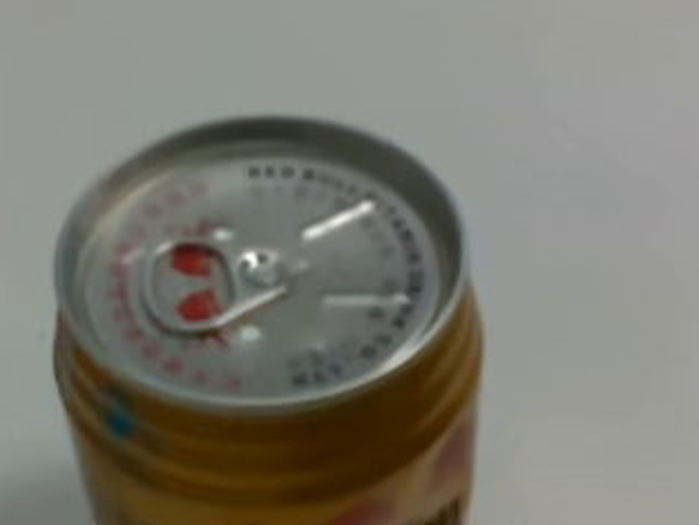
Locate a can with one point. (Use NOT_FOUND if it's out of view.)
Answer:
(271, 427)
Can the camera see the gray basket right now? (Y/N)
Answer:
N
